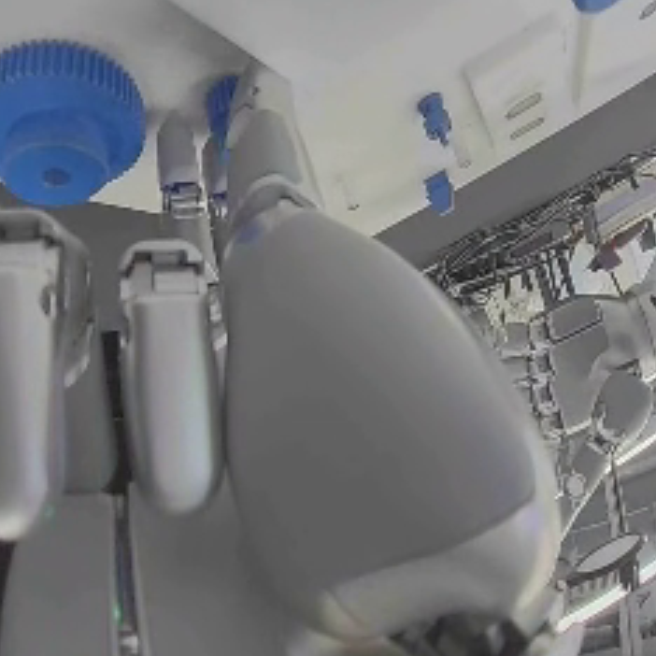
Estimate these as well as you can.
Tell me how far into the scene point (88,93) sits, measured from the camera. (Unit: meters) Close to 0.086 meters.
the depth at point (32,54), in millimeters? Roughly 71 millimeters from the viewpoint.
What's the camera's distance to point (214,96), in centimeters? Its depth is about 11.7 centimeters.
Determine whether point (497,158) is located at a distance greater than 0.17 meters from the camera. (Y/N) Y
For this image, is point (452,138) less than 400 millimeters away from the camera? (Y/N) Y
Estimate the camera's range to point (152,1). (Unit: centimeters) The camera is 7.7 centimeters from point (152,1).
